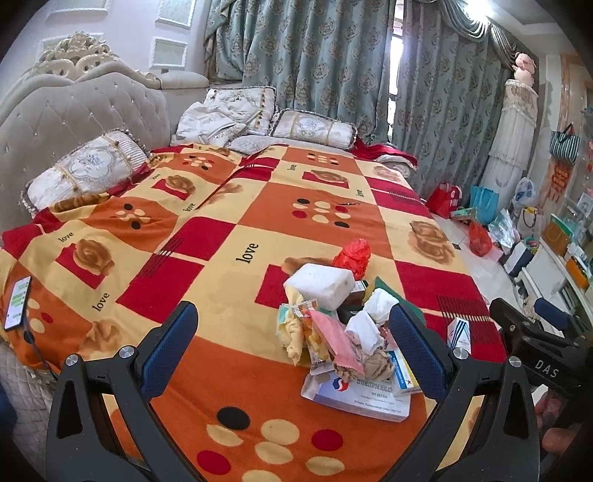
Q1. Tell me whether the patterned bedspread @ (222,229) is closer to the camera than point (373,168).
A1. Yes.

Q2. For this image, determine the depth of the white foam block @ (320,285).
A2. About 29.1 centimetres.

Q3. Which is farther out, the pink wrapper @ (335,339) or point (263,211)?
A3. Point (263,211).

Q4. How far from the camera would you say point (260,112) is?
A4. About 171.8 centimetres.

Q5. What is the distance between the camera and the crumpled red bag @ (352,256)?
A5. About 36.0 centimetres.

